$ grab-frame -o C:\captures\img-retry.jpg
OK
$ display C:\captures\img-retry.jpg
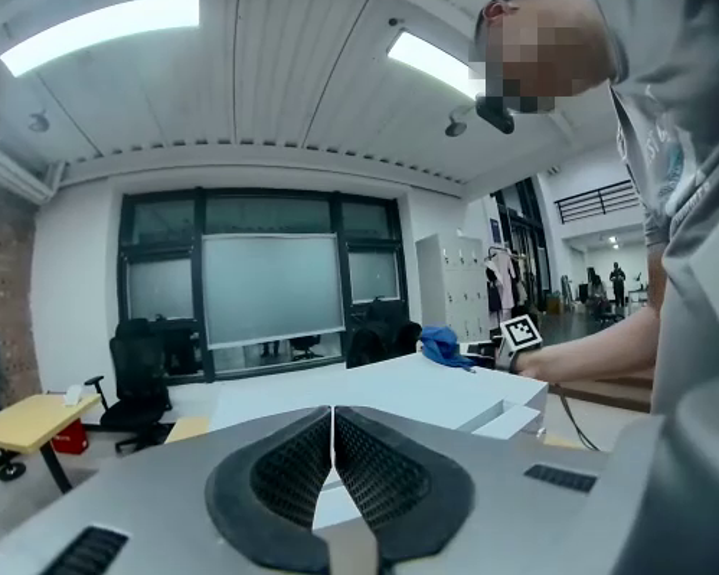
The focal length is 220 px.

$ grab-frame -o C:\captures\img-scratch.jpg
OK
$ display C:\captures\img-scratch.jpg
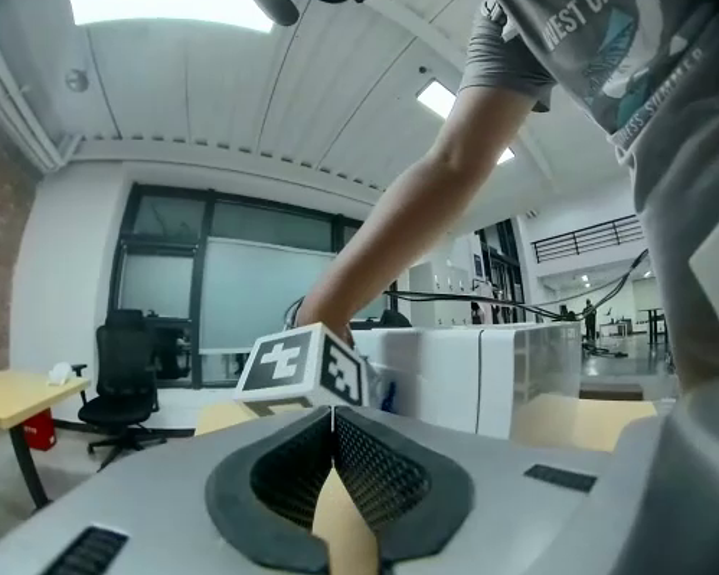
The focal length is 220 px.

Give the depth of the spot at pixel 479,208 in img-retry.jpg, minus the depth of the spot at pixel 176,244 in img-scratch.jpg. 1.78 meters.
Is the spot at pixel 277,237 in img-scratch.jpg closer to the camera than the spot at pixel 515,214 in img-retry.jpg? Yes.
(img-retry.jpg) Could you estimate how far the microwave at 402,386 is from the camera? 0.33 meters.
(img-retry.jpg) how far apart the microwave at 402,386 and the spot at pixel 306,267 2.42 meters.
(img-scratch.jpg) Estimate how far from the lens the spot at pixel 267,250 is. 2.46 meters.
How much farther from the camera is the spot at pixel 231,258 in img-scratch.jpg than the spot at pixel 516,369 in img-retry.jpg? 1.84 meters.
